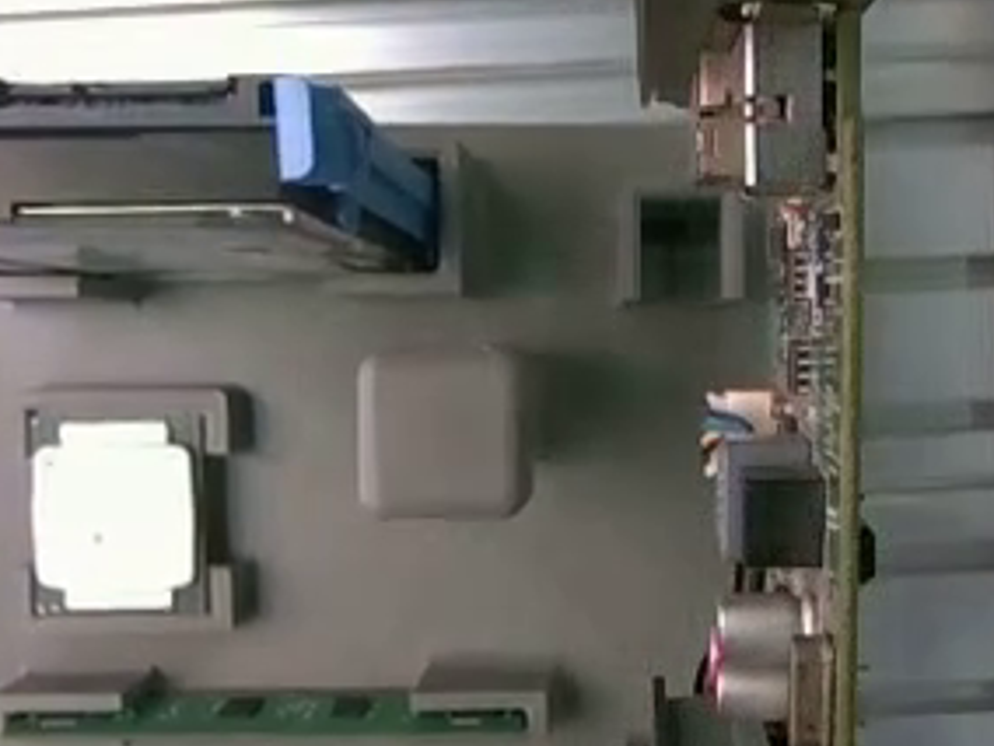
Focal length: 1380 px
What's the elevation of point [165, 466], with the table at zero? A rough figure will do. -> approx. 2cm
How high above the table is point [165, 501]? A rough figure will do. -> approx. 2cm
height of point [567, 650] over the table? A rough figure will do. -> approx. 0cm
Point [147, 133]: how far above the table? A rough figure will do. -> approx. 15cm
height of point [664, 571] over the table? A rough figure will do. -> approx. 0cm
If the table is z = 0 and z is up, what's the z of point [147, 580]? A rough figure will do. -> approx. 2cm
